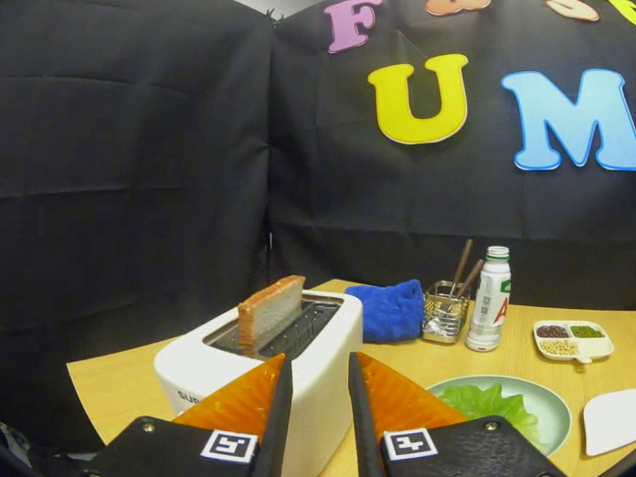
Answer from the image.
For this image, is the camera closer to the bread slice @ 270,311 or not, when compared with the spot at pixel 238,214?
yep
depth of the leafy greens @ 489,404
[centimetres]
25.9cm or so.
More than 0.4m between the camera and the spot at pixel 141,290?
yep
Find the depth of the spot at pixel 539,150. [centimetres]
Roughly 51.1cm.
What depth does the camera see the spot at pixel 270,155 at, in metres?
It's about 1.068m away.
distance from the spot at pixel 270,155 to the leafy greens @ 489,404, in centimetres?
Straight line: 106.6cm.
